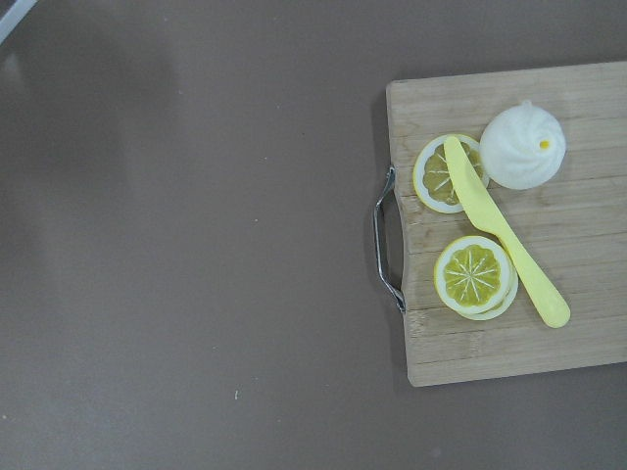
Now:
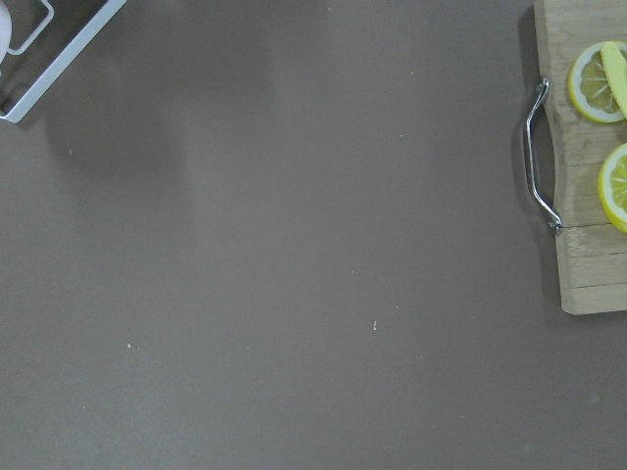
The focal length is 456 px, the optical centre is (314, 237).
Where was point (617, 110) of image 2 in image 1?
[457, 202]
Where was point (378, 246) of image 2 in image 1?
[237, 324]
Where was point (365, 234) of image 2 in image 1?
[224, 313]
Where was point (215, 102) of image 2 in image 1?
[69, 188]
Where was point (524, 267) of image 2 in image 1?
[374, 341]
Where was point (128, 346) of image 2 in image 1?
[4, 417]
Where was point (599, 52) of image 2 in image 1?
[442, 145]
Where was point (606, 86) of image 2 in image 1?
[448, 179]
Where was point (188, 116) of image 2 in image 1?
[43, 202]
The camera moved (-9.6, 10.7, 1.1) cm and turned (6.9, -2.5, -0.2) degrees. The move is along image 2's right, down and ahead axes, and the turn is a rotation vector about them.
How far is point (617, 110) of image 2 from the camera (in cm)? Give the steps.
In image 1: (457, 202)
Lens distortion: small
With the camera's turn undone = (457, 202) rotated by (-6.9, 2.5, 0.2) degrees = (479, 257)
Parallax in y = 257 - 110 = 147 px
Pixels from centre = 257 - 237 = 20 px
Depth = (focal length * move down - pixels from centre * move ahead) / parallax = (456 * 10.7 - 20 * 1.1) / 147 = (4879.2 - 22) / 147 = 4857.2 / 147 = 33.0 cm
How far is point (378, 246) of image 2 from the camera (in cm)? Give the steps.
In image 1: (237, 324)
Lens distortion: small
With the camera's turn undone = (237, 324) rotated by (-6.9, 2.5, 0.2) degrees = (255, 382)
Parallax in y = 382 - 246 = 136 px
Pixels from centre = 382 - 237 = 145 px
Depth = (focal length * move down - pixels from centre * move ahead) / parallax = (456 * 10.7 - 145 * 1.1) / 136 = (4879.2 - 159.5) / 136 = 4719.7 / 136 = 34.7 cm
